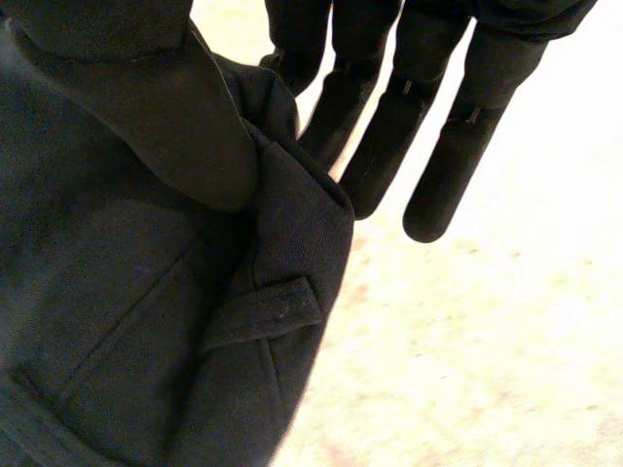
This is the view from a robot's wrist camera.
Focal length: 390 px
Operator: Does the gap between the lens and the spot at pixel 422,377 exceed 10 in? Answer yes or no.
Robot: Yes
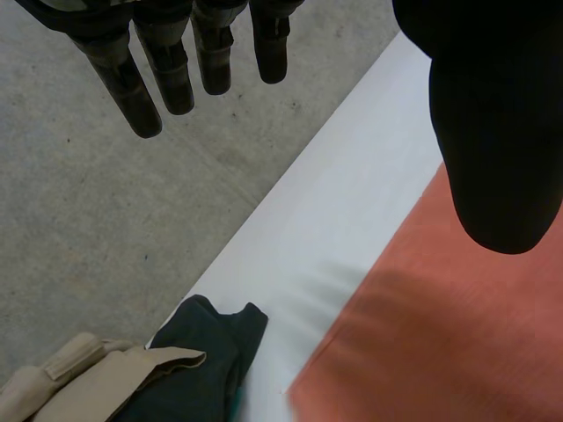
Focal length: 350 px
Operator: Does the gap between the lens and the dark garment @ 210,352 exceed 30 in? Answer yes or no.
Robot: No
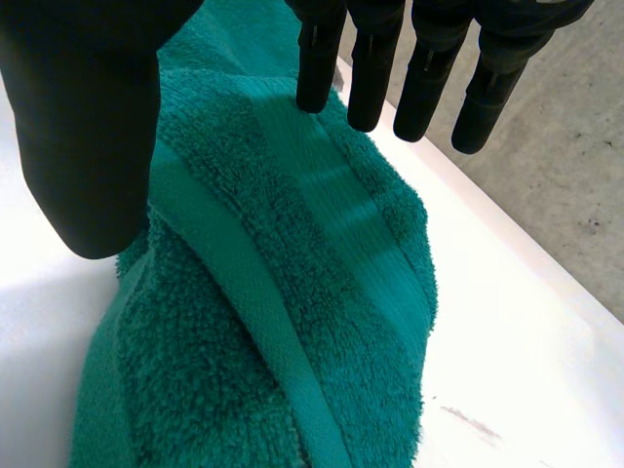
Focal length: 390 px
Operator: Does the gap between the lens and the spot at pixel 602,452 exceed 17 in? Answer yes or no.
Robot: No
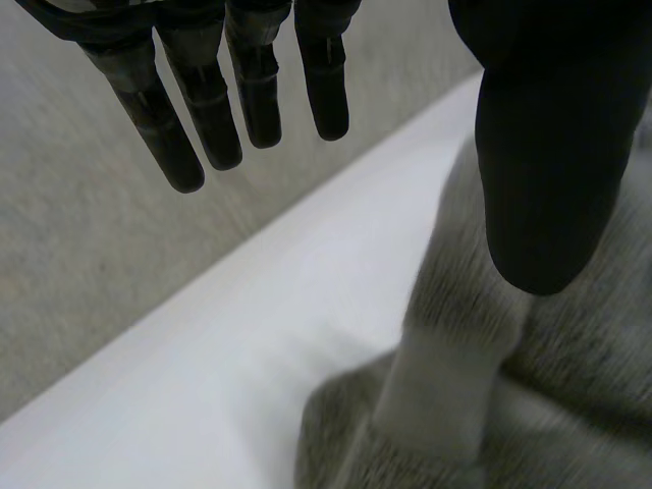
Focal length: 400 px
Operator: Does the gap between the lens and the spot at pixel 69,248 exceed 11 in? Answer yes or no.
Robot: Yes
